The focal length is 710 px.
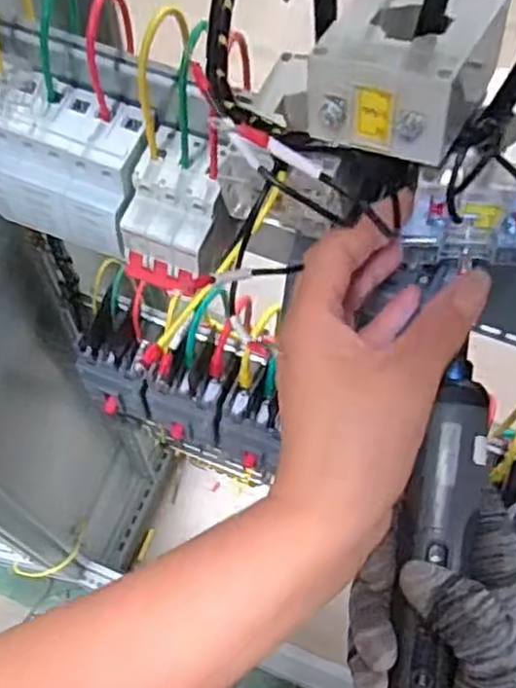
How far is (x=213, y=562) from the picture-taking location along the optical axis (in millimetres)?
273

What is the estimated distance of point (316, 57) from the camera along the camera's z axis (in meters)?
0.32

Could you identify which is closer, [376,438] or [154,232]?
[376,438]

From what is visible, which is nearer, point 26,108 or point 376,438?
point 376,438

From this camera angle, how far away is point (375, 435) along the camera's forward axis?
28.4cm

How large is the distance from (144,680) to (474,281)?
8.40 inches

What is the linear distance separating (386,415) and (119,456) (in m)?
0.94

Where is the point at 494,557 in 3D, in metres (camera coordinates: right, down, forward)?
(0.104, 0.096, 0.308)

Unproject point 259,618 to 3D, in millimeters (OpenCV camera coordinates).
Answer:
(1, 112, 272)

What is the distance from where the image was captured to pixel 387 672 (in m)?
0.29

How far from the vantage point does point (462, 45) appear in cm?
31.2

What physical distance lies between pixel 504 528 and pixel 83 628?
192mm

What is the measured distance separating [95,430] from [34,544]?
0.765 ft

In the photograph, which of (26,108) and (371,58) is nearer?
(371,58)

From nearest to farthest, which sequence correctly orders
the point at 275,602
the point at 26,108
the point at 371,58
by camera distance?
the point at 275,602
the point at 371,58
the point at 26,108

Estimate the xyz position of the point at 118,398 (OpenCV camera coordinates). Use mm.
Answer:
(-148, 61, 741)

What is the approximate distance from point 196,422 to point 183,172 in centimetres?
32.5

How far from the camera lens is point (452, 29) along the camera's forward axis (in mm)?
317

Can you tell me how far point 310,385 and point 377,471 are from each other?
1.74 inches

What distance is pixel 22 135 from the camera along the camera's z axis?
449mm

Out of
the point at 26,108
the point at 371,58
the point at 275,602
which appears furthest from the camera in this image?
the point at 26,108

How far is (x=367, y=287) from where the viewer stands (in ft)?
1.19

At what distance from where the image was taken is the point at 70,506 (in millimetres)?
1044
